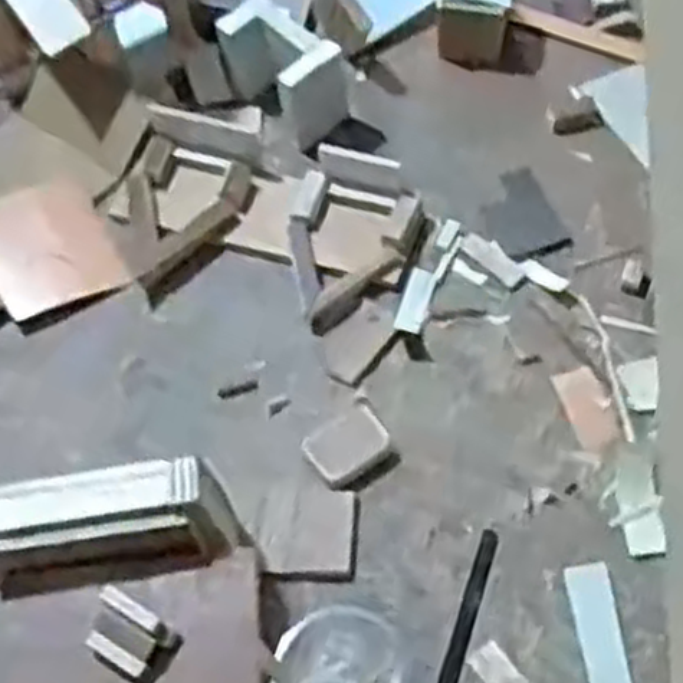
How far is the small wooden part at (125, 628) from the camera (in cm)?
59.4
